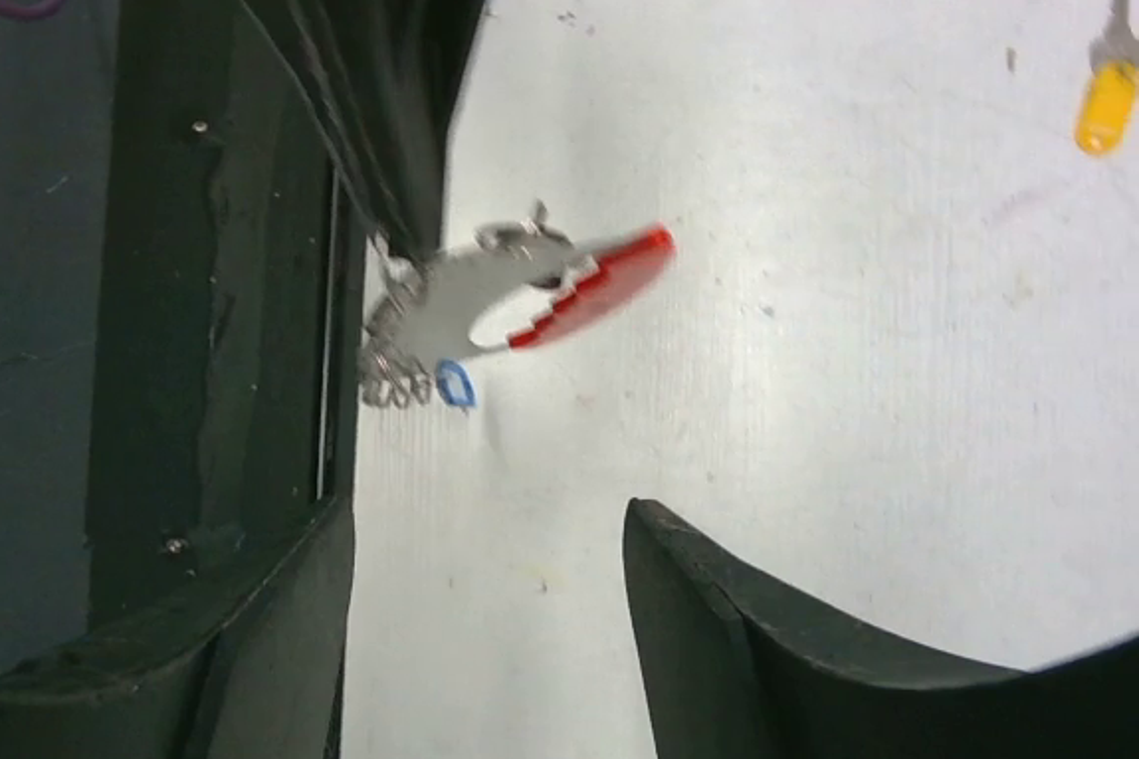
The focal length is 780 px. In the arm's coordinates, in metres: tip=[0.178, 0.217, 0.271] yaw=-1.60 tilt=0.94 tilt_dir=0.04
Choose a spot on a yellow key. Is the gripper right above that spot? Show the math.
Yellow key: pixel (1106, 123)
Spot straight below the gripper: (541, 489)
Gap right in the picture: about 0.296 m
Gap up in the picture: about 0.191 m
Picture right, in the arm's axes = (cos(yaw), sin(yaw)) = (cos(-1.60), sin(-1.60)) = (-0.029, -1.000)
Picture up, in the arm's axes = (-sin(yaw), cos(yaw)) = (1.000, -0.029)
Move = gap right * picture right + gap up * picture up = 0.296 * (-0.029, -1.000) + 0.191 * (1.000, -0.029) = (0.182, -0.302) m
Target = tip + move = (0.178, 0.217) + (0.182, -0.302) = (0.360, -0.085) m
Distance to move = sqrt(0.182^2 + (-0.302)^2) = 0.353 m
Lined up (within 0.02 m)? 0.353 >= 0.02, so no
